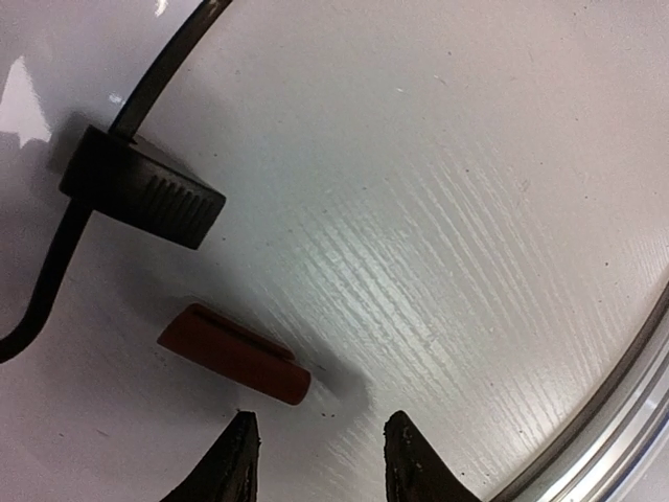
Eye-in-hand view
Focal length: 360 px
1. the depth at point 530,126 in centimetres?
10.7
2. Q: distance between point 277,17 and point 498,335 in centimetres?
12.5
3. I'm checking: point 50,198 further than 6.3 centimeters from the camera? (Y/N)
Y
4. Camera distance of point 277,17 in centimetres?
9.1
